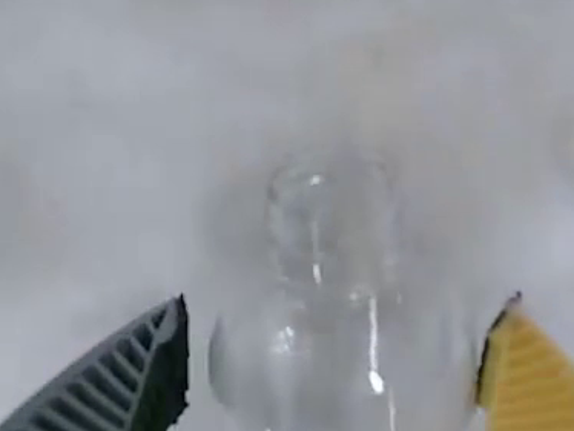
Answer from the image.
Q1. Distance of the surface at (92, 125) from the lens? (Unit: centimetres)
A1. 11.8 centimetres

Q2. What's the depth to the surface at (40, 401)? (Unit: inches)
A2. 3.8 inches

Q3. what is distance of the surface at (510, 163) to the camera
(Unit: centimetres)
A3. 12.5 centimetres

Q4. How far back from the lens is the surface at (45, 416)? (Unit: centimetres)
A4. 9.5 centimetres

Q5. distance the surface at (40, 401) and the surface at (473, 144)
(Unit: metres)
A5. 0.082 metres

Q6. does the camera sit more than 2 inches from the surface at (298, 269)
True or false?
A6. True

